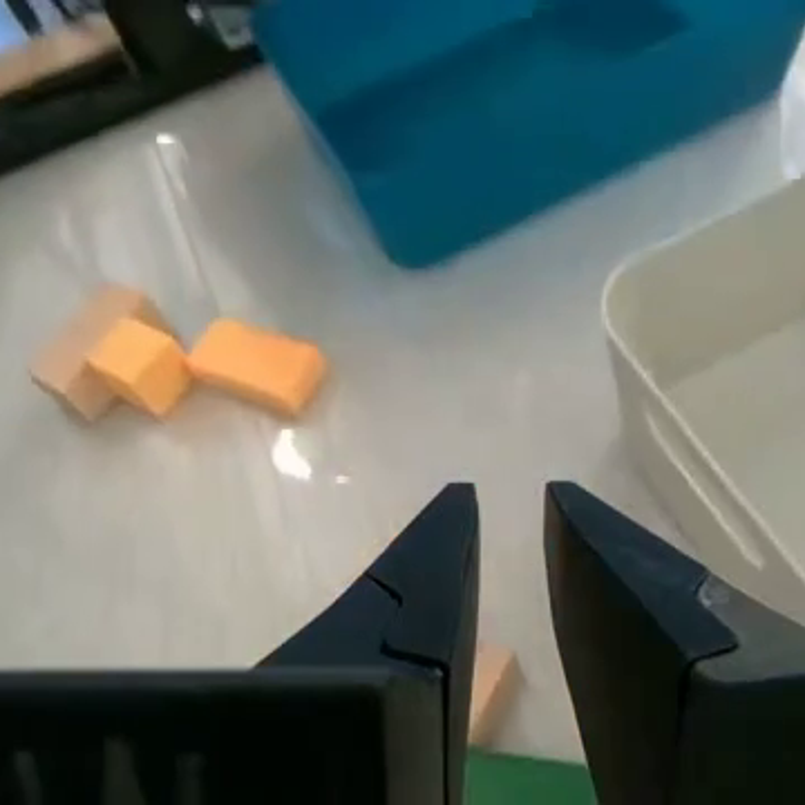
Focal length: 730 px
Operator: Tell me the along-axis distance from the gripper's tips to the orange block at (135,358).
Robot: about 20.8 cm
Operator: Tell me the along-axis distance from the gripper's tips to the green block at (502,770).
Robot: about 6.9 cm
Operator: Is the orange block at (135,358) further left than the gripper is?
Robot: yes
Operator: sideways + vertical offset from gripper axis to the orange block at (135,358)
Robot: 15.1 cm to the left, 4.0 cm down
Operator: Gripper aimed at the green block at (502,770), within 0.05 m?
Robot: no
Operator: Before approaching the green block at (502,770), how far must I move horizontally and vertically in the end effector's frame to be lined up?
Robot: 0.3 cm to the right, 12.6 cm down
